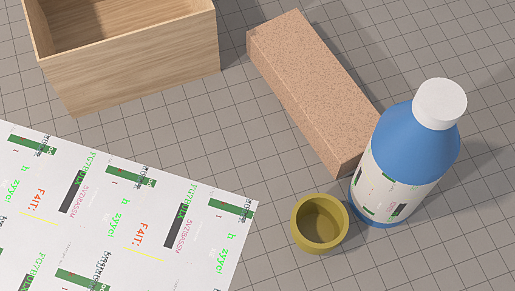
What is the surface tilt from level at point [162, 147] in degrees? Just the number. 0
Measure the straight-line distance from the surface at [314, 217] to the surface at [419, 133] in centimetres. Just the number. 15.9
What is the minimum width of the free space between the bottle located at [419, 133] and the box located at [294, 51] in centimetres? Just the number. 0.4
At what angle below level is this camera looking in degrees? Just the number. 65
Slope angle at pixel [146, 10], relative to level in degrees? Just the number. 0
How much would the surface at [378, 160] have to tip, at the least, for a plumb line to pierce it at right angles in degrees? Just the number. 90
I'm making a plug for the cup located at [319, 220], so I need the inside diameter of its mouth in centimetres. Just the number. 3.9
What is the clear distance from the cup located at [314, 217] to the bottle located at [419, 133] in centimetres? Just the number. 1.5
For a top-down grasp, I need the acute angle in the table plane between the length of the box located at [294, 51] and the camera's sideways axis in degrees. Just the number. 59
